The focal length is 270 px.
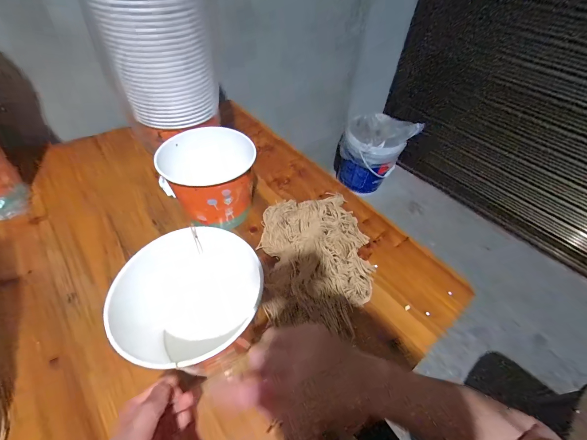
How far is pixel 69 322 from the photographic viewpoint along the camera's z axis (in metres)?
0.391

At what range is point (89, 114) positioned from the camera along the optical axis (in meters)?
0.681

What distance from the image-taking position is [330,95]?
144.4cm

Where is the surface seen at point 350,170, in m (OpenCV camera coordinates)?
(0.326, -0.282, 1.504)

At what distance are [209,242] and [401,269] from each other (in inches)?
13.62

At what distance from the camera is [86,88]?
65.4 centimetres

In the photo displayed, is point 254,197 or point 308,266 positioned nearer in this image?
point 308,266

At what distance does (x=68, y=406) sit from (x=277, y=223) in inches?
14.46

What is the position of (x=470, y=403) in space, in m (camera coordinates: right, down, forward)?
(0.196, 0.203, 0.293)

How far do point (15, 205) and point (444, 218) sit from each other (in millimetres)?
1827

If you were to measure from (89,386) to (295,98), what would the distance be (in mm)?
1553

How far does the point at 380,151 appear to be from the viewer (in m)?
1.323

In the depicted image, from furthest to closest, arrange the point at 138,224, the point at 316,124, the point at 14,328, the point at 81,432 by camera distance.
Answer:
the point at 316,124
the point at 138,224
the point at 14,328
the point at 81,432

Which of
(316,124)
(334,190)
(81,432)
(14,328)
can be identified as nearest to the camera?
(81,432)

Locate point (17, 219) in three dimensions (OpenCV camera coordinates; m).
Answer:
(-0.528, -0.001, 0.509)

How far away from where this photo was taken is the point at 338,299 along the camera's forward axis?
15.60 inches

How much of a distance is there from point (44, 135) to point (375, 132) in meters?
1.353

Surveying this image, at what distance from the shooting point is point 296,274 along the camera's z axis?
0.410m

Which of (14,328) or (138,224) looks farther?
(138,224)

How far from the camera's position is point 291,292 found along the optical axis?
39.6 centimetres

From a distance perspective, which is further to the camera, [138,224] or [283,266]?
[138,224]

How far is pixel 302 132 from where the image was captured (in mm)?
1654

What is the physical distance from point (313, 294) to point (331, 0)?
1.346m
